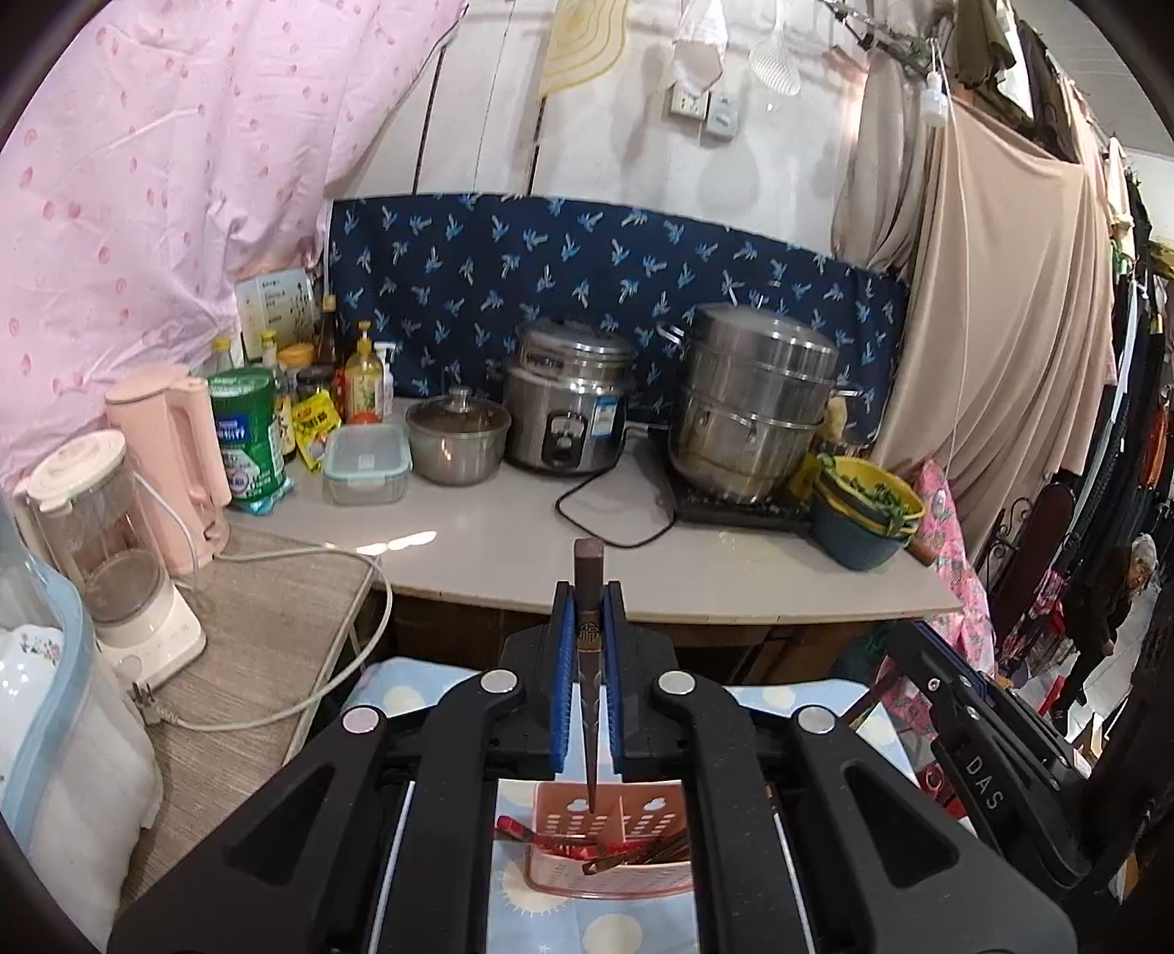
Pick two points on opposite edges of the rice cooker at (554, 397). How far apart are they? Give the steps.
Real span ≈ 22.3 cm
Opposite edges: (504, 388), (624, 410)
Apparent span = √((624 − 504)² + (410 − 388)²) = 122 px
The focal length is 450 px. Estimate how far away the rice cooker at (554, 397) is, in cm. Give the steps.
Depth = focal length × real span ÷ apparent span = 450 × 22.3 ÷ 122 = 82.3 cm
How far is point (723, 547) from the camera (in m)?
0.743
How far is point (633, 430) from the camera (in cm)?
112.5
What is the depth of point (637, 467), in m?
0.954
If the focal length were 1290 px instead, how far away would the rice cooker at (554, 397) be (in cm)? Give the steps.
Depth = focal length × real span ÷ apparent span = 1290 × 22.3 ÷ 122 = 235.8 cm
